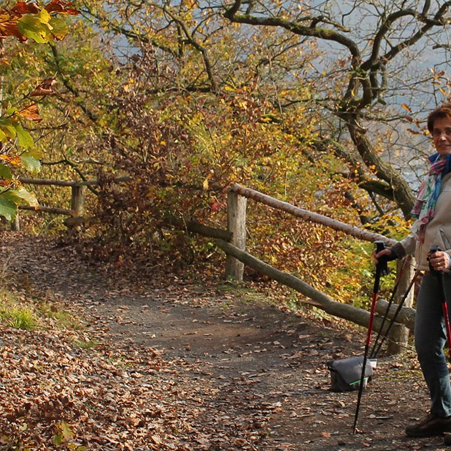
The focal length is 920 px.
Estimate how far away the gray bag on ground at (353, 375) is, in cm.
569.1
